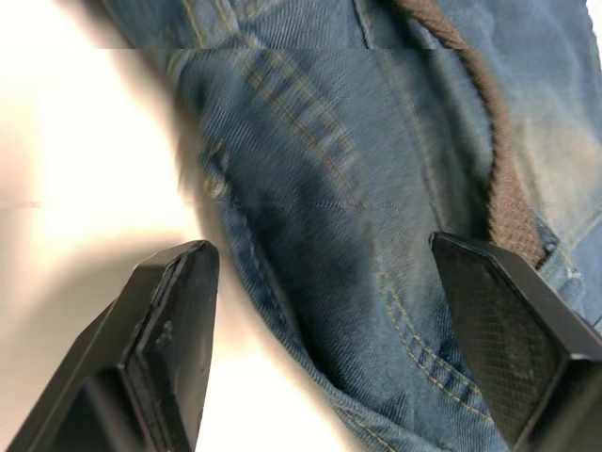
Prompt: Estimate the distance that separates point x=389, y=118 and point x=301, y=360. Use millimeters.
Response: 93 millimeters

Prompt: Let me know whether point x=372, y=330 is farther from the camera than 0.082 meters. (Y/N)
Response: Y

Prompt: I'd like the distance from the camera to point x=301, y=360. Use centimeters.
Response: 11.3 centimeters

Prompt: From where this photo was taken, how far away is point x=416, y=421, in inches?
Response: 5.0 inches

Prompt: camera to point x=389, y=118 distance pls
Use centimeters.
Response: 14.0 centimeters

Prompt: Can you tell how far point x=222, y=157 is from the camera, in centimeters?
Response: 10.4 centimeters

